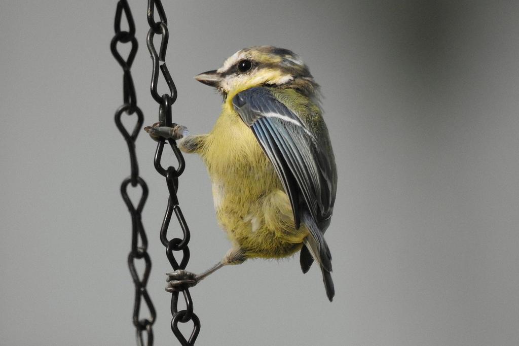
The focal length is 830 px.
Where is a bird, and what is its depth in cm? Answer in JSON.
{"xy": [264, 162], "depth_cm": 28.3}
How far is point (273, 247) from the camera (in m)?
0.293
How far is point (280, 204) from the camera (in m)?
0.282
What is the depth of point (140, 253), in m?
0.212
